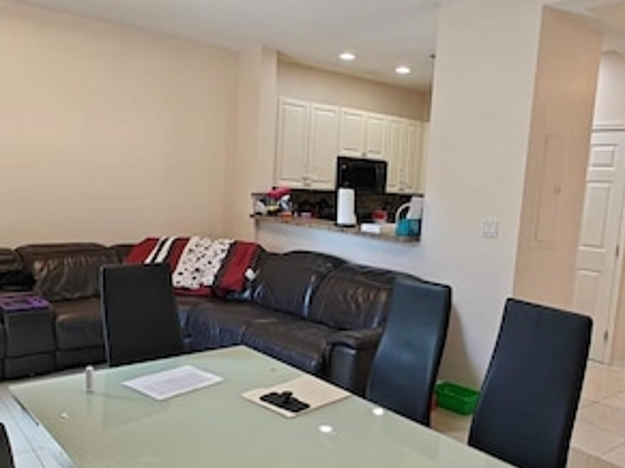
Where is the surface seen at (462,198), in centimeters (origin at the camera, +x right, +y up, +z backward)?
(99, 22, -380)

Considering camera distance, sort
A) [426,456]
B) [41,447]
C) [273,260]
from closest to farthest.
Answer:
[426,456]
[41,447]
[273,260]

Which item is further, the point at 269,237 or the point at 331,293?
the point at 269,237

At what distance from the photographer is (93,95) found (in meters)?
5.11

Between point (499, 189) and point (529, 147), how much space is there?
308 millimetres

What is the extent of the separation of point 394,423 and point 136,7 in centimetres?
392

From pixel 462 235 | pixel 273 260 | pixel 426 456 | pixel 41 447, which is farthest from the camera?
pixel 273 260

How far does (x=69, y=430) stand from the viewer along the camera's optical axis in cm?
177

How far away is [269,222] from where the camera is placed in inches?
218

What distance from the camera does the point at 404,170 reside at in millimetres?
7231

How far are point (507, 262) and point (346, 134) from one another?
3.34 metres

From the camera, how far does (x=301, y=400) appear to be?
79.9 inches

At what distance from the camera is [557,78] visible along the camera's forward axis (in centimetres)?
356

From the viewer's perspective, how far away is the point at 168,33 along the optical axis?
543cm

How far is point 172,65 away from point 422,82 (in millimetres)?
2890

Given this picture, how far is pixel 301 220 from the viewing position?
16.5 ft

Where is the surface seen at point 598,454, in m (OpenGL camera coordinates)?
(1.63, -1.25, -3.18)

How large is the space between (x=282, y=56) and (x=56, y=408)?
15.3 feet

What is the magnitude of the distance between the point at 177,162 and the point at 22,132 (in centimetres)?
133

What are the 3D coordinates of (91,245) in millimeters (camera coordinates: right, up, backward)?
(-1833, -117, -5022)

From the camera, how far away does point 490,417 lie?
78.8 inches

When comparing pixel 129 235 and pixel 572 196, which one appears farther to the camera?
pixel 129 235

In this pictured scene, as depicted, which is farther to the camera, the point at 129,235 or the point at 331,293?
the point at 129,235
